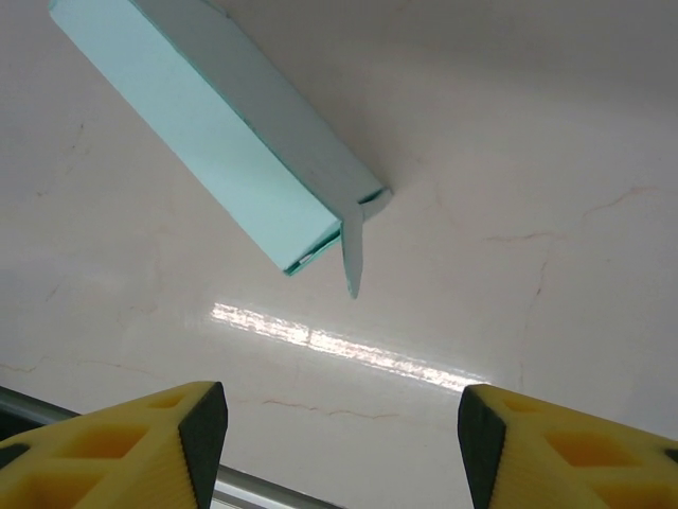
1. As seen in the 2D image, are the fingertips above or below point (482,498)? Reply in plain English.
The fingertips appear above point (482,498) in the 2D image.
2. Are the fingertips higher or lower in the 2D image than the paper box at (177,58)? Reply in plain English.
In the 2D image, the fingertips appear lower than the paper box at (177,58).
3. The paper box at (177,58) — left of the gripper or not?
yes
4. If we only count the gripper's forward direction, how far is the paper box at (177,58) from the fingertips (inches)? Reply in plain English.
4.2 inches in the pointing direction.
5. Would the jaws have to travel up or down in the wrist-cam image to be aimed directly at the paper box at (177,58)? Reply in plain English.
Nudge it up.
